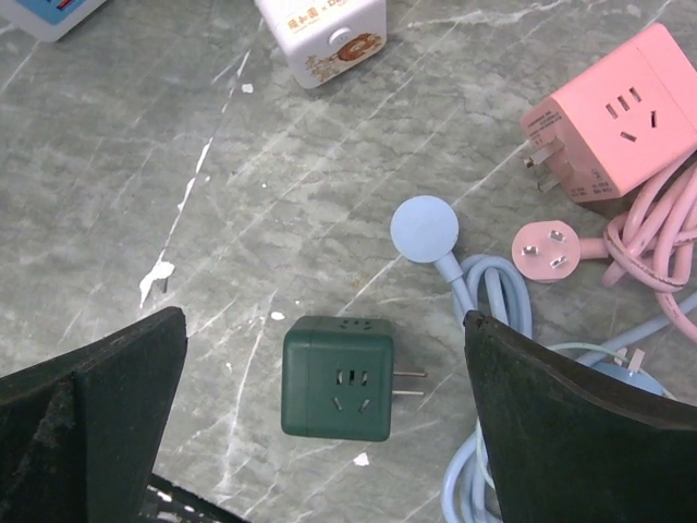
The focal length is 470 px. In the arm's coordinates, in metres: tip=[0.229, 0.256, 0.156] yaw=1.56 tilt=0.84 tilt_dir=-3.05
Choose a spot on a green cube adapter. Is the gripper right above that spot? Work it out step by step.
Green cube adapter: pixel (339, 376)
Going straight down, the gripper lands at: (360, 280)
Offset right in the image ≈ -0.007 m
Offset up in the image ≈ -0.046 m
Image right, in the arm's axes = (cos(yaw), sin(yaw)) = (cos(1.56), sin(1.56)) = (0.011, 1.000)
Image up, in the arm's axes = (-sin(yaw), cos(yaw)) = (-1.000, 0.011)
Move = offset right × image right + offset up × image up = -0.007 × (0.011, 1.000) + (-0.046) × (-1.000, 0.011) = (0.046, -0.008) m
New position = tip + move = (0.229, 0.256) + (0.046, -0.008) = (0.275, 0.248) m
Distance to move = √(0.046² + (-0.008)²) = 0.047 m
Lined up (within 0.02 m)? 0.047 ≥ 0.02, so no
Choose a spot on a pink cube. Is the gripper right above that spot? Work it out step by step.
Pink cube: pixel (623, 109)
Going straight down, the gripper lands at: (360, 280)
Offset right in the image ≈ 0.128 m
Offset up in the image ≈ 0.085 m
Image right, in the arm's axes = (cos(yaw), sin(yaw)) = (cos(1.56), sin(1.56)) = (0.011, 1.000)
Image up, in the arm's axes = (-sin(yaw), cos(yaw)) = (-1.000, 0.011)
Move = offset right × image right + offset up × image up = 0.128 × (0.011, 1.000) + 0.085 × (-1.000, 0.011) = (-0.084, 0.129) m
New position = tip + move = (0.229, 0.256) + (-0.084, 0.129) = (0.145, 0.385) m
Distance to move = √((-0.084)² + 0.129²) = 0.154 m
Lined up (within 0.02 m)? 0.154 ≥ 0.02, so no
